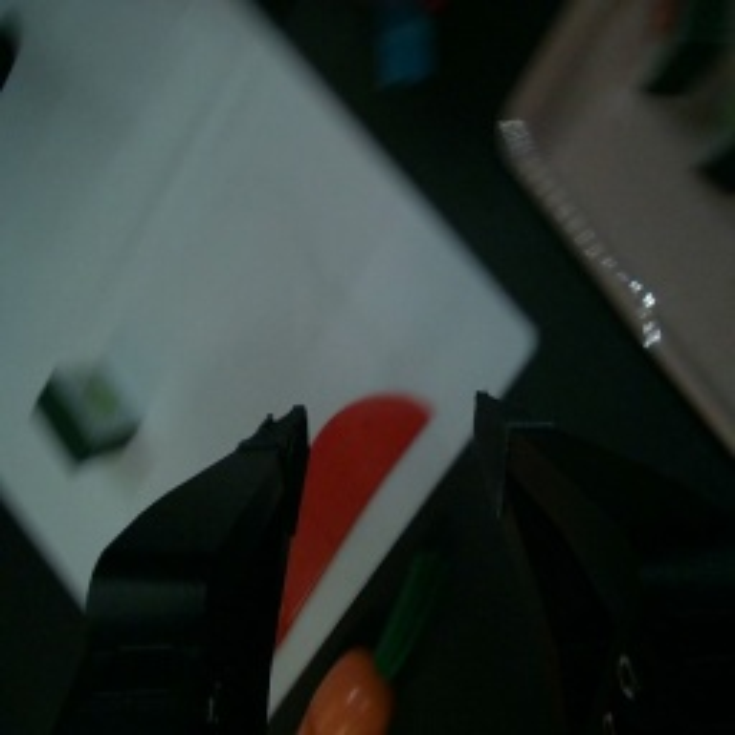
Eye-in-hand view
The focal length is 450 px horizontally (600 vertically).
Query: How far does the camera sit from the white cutting board located at (259, 259)?
Result: 25.3 centimetres.
